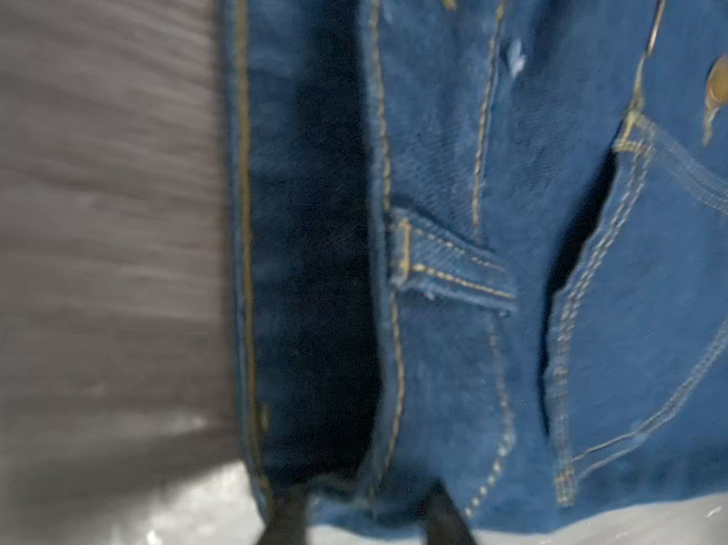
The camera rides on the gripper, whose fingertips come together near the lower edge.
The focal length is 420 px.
How much does the wrist need to advance for the fingertips to be even with the denim @ (x=540, y=320) in cm?
Answer: Approximately 5.2 centimetres
Is the denim @ (x=540, y=320) on the gripper's right or left side?
Answer: Right
Up or down, and how much, to bring the fingers in line with the denim @ (x=540, y=320) in the wrist camera picture in cm?
Answer: 1.6 centimetres up
